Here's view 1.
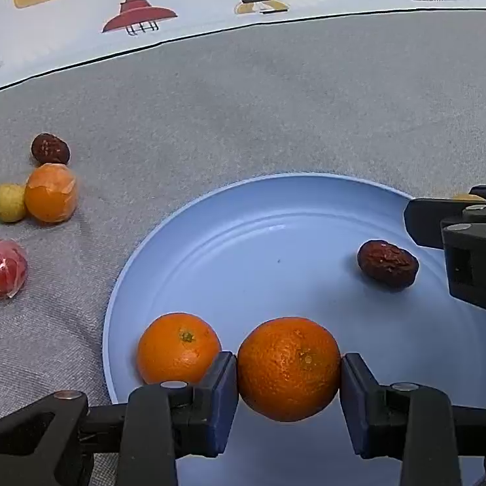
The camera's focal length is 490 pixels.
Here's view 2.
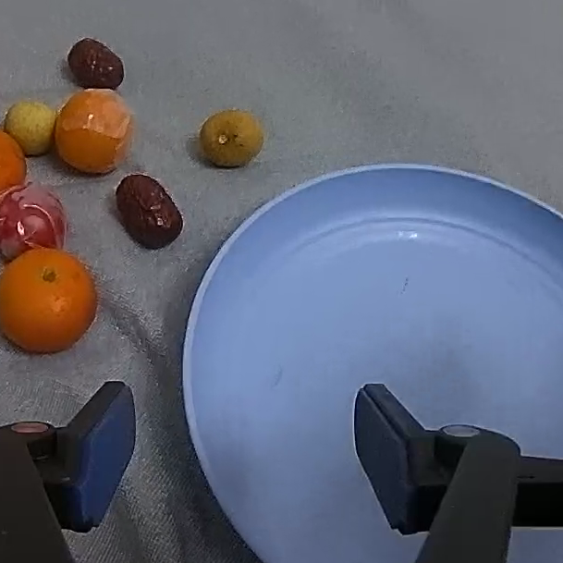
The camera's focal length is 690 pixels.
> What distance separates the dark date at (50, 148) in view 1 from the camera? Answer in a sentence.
Its depth is about 12.5 in.
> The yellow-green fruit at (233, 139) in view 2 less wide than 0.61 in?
no
